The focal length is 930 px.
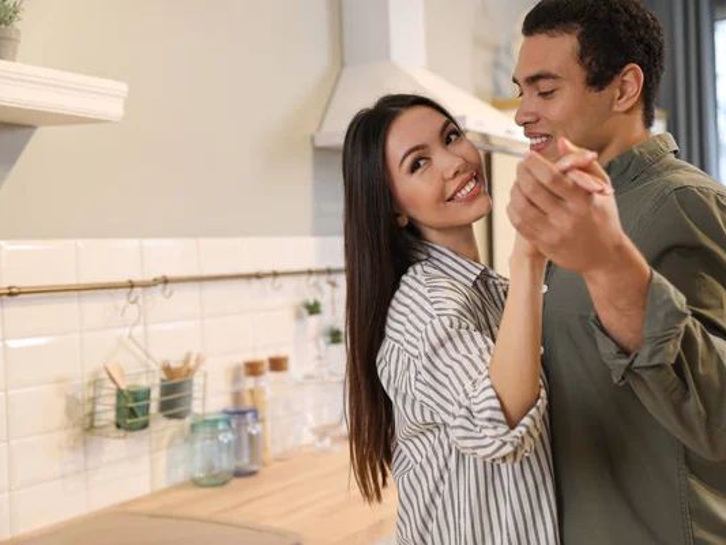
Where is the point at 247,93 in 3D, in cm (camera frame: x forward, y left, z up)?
(258, 32, 50)

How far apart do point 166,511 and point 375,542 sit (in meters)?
0.50

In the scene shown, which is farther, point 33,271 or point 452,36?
point 452,36

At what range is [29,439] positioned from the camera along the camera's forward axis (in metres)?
1.96

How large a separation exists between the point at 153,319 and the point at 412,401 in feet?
4.10

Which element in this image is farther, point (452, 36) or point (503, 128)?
point (452, 36)

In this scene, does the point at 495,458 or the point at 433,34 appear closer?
the point at 495,458

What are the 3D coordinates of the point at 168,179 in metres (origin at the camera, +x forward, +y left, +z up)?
(2.33, 0.49, 0.23)

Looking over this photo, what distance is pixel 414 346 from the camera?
110 cm

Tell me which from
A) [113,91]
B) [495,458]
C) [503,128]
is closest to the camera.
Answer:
[495,458]

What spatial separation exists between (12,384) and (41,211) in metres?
0.37

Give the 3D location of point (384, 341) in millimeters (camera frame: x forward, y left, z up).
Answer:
(1203, -28, -89)

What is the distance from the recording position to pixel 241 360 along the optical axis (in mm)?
2518

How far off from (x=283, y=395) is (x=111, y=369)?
655mm

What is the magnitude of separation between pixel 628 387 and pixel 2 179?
138cm

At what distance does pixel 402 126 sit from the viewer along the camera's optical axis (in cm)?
130

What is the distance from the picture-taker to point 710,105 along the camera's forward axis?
4.43 metres

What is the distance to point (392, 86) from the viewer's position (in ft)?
9.24

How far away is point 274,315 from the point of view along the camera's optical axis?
2.63 meters

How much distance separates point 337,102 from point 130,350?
108 centimetres

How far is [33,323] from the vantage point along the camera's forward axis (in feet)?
6.45

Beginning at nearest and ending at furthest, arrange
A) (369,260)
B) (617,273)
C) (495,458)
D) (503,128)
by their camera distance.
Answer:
(617,273) → (495,458) → (369,260) → (503,128)

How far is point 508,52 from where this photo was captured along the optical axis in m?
4.02
